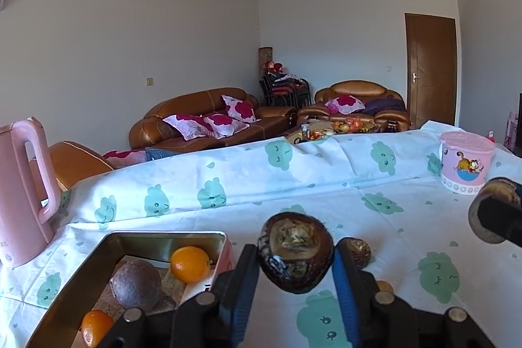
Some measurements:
Which would survive longer if the image were gradually cropped from the right: the small orange at (190, 261) or the dark brown taro-like root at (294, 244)?
Answer:
the small orange
Suppose scene points in front of the lens get negative z values. Which object's z is the minimum of the two, the small orange at (190, 261) or the dark brown taro-like root?
Answer:
the small orange
In a horizontally flipped copy of this photo, which side of the small orange at (190, 261) would the dark brown taro-like root be on: right or left?
Answer:
left
Does the dark brown taro-like root miss out on being the more distant of it and the small orange at (190, 261) from the lens?
Answer:
yes
